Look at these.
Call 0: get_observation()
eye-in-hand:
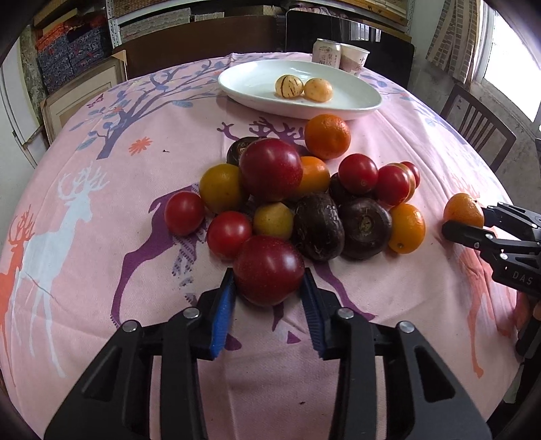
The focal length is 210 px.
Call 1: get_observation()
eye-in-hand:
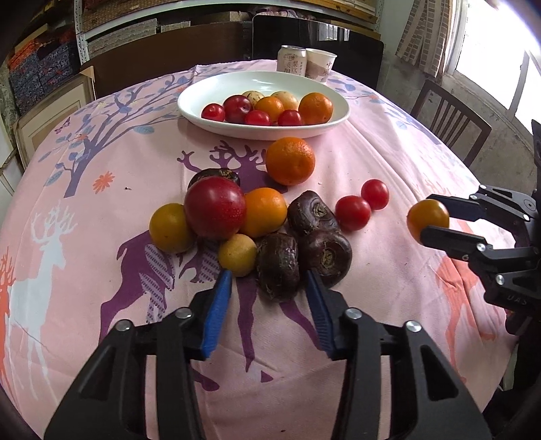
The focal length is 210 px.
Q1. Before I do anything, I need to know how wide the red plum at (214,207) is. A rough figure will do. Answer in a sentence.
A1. The breadth of the red plum at (214,207) is about 39 millimeters.

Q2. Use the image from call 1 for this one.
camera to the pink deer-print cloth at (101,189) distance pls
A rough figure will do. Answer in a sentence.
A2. The depth of the pink deer-print cloth at (101,189) is 178 millimeters.

